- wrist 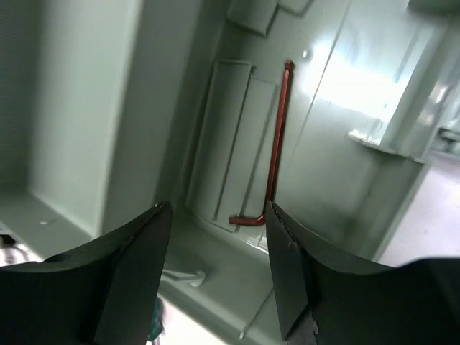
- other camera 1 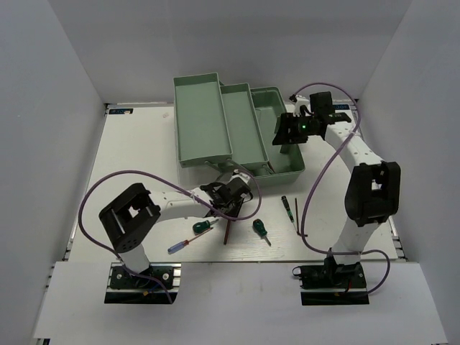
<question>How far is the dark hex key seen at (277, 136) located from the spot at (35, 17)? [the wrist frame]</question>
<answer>0.214 meters</answer>
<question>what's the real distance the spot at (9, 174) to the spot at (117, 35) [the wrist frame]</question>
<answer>0.165 meters</answer>
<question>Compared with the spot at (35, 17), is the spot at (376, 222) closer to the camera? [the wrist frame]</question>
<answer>yes</answer>
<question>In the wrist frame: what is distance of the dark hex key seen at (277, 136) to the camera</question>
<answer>0.265 meters</answer>
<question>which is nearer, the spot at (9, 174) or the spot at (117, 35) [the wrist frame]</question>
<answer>the spot at (117, 35)</answer>
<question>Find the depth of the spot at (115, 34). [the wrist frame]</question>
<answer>0.178 meters</answer>
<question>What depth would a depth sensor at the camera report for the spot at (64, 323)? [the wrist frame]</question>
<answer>0.059 meters</answer>
